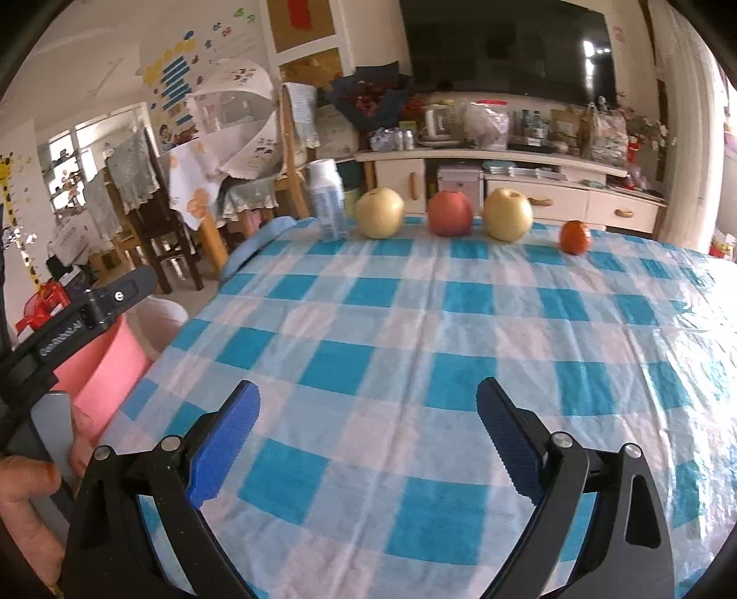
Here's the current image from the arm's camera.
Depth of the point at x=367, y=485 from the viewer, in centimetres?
16.0 cm
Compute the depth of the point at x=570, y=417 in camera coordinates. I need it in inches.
6.5 in
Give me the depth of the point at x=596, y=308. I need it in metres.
0.246 m
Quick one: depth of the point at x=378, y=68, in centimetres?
114.9 cm
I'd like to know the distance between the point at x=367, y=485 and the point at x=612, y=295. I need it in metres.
0.340 m
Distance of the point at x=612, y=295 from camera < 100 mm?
nope
